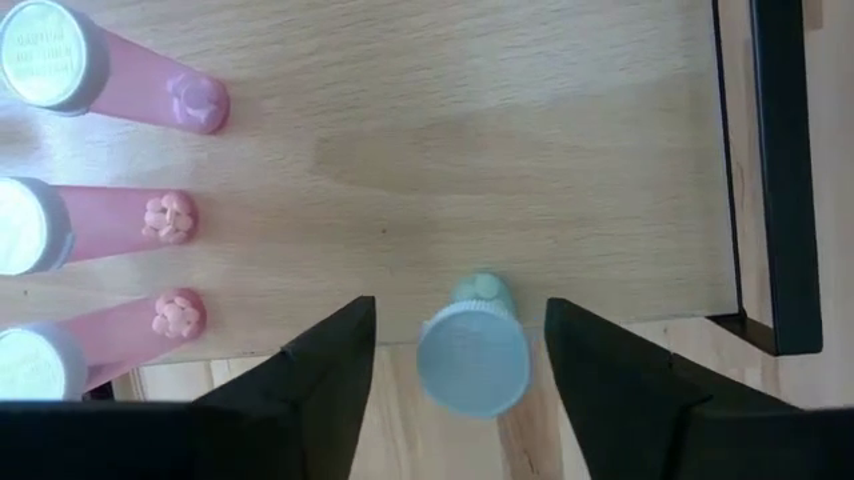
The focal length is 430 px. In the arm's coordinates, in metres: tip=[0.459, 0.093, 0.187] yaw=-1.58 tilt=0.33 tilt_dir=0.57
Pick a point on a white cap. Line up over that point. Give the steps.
White cap: at (36, 238)
Where the gripper would land: (469, 318)
Error right in the image ≈ -0.114 m
Error up in the image ≈ 0.020 m
Image right, in the arm's axes = (cos(yaw), sin(yaw)) = (cos(-1.58), sin(-1.58)) = (-0.009, -1.000)
Image up, in the arm's axes = (-sin(yaw), cos(yaw)) = (1.000, -0.009)
Move = error right × image right + error up × image up = -0.114 × (-0.009, -1.000) + 0.020 × (1.000, -0.009) = (0.021, 0.114) m
Goal = tip + move = (0.459, 0.093) + (0.021, 0.114) = (0.480, 0.207) m
Distance to move = √(0.021² + 0.114²) = 0.116 m
Already lined up (within 0.02 m)? 0.116 ≥ 0.02, so no
